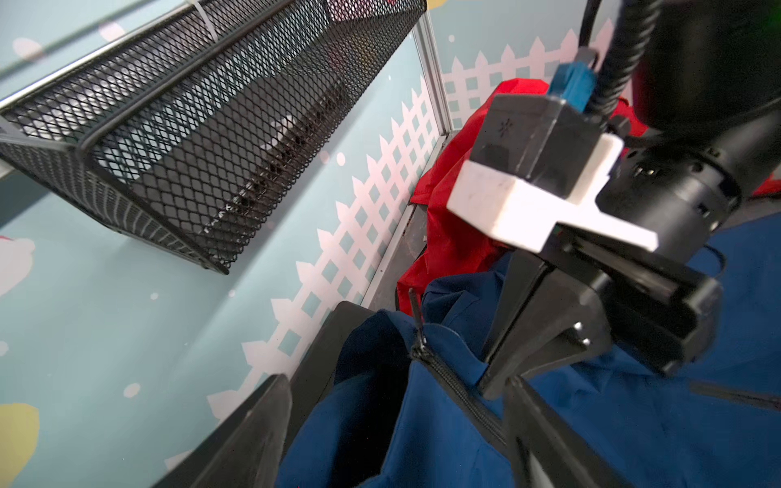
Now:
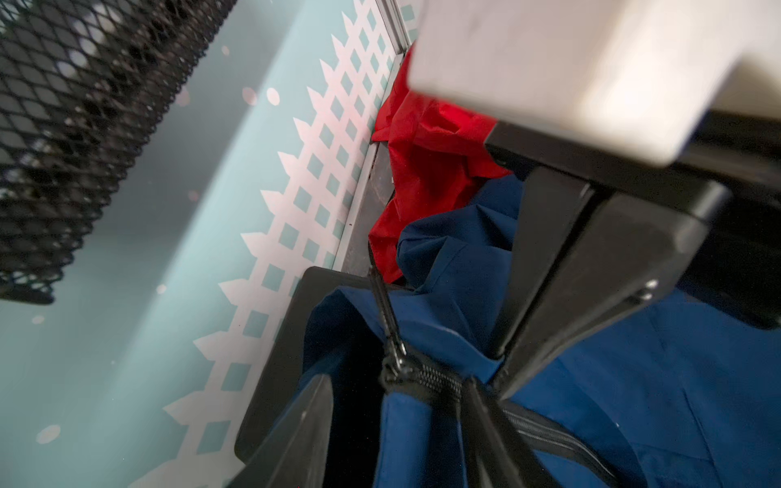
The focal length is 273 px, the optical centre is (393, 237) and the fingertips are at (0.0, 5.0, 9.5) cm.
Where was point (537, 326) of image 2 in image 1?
[509, 344]
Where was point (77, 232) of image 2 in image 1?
[247, 235]
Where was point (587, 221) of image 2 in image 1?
[541, 283]
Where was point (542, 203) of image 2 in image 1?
[518, 269]
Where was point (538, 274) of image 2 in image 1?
[513, 311]
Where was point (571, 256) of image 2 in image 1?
[531, 302]
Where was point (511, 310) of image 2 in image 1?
[496, 332]
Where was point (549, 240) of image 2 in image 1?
[521, 291]
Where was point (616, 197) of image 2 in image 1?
[555, 271]
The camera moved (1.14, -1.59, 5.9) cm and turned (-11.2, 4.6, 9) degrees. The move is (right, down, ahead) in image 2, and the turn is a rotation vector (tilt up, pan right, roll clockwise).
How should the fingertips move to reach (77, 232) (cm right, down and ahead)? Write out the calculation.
Match in image 1: (247, 235)
Lens distortion: small
Corrected for the turn = (247, 235) rotated by (11.2, -4.6, -9) degrees = (213, 206)
Disparity in x = 213 - 77 = 136 px
Pixels from centre = 213 - 393 = -180 px
Depth = (focal length * move right - pixels from centre * move ahead) / disparity = (273 * 1.14 - (-180) * 5.9) / 136 = (311.22 - (-1062)) / 136 = 1373.22 / 136 = 10.1 cm
Right of the camera = (x - centre x) * depth / focal length = (77 - 393) * 10.1 / 273 = -11.7 cm
Down from the camera = (y - centre y) * depth / focal length = (232 - 237) * 10.1 / 273 = -0.2 cm
From the fingertips = (right, down, depth) - fingertips = (-11.7, -0.2, 10.1) - (0.0, 5.0, 9.5) = (-11.7, -5.2, 0.6) cm
Between the fingers? no
